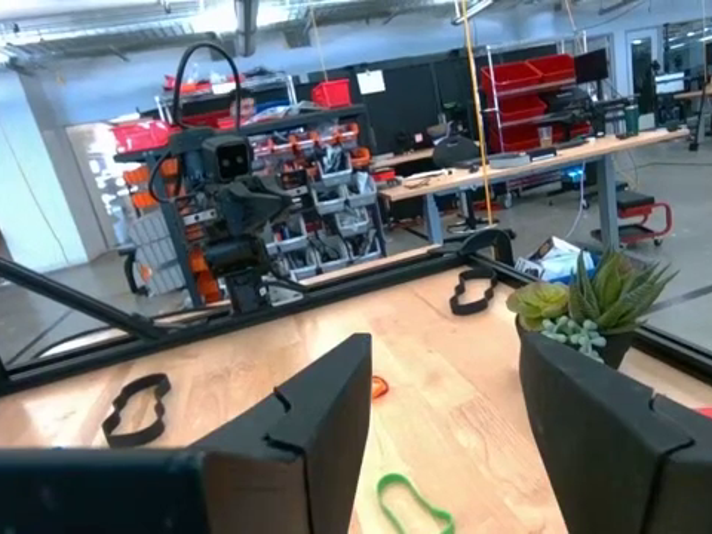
Query: Quick check: how far is point (473, 223) from point (551, 208), in m? Digits only.
Result: 0.95
Query: Quick check: how far is point (249, 175) from point (2, 404), in m? Digits only.
Result: 0.45
Query: Quick check: how far is point (367, 174) from point (17, 74), in m? Digits only.
Result: 4.27
Query: In this picture, how far from the camera is point (551, 208), in m? Digits only.
Result: 4.04
Query: What distance is point (325, 435) from the camera at, in m? Digits only.
Result: 0.07
Query: Measured from the camera, is point (473, 223) farther than point (2, 404)?
Result: Yes.
